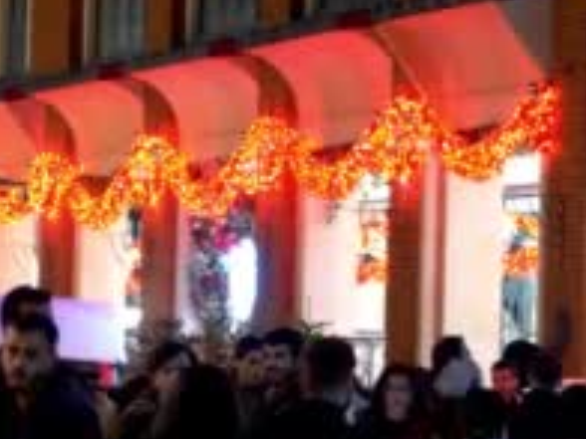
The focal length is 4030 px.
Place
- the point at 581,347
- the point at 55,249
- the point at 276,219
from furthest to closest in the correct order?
the point at 55,249
the point at 276,219
the point at 581,347

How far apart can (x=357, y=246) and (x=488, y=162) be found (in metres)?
6.87

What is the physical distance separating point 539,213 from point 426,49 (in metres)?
1.99

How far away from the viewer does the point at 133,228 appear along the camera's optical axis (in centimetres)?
4604

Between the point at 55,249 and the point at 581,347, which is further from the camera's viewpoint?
the point at 55,249

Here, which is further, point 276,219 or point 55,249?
point 55,249

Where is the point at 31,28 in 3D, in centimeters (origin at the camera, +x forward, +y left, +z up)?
(4624, 300, 220)

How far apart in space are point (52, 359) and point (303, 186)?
25116mm

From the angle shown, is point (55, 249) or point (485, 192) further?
point (55, 249)

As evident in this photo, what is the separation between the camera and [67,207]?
149ft

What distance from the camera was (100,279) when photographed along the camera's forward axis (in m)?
46.3

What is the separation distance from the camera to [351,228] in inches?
1574

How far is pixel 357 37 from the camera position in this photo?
35733 mm

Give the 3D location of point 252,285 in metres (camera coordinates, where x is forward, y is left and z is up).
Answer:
(41.36, 0.41, -0.67)

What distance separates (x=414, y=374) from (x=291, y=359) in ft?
13.2

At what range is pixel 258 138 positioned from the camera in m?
38.2

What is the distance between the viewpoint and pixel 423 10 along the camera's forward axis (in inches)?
1323

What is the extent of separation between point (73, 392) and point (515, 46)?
19651 millimetres

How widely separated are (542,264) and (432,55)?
114 inches

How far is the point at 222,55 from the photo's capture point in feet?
127

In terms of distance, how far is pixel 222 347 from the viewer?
2854cm

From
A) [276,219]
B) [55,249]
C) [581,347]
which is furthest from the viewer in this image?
[55,249]

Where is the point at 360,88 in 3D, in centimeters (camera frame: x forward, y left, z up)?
(3688, -61, 120)
